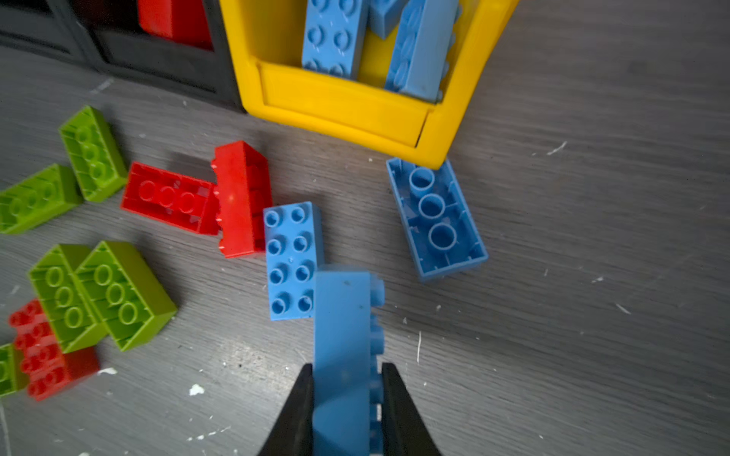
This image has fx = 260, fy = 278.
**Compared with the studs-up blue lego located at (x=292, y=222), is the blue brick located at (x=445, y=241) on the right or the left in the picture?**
right

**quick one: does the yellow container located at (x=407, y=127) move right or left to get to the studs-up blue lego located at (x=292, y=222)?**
left

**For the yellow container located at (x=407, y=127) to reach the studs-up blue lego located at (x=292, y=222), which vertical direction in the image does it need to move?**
down

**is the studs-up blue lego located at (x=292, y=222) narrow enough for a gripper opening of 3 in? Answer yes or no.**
yes

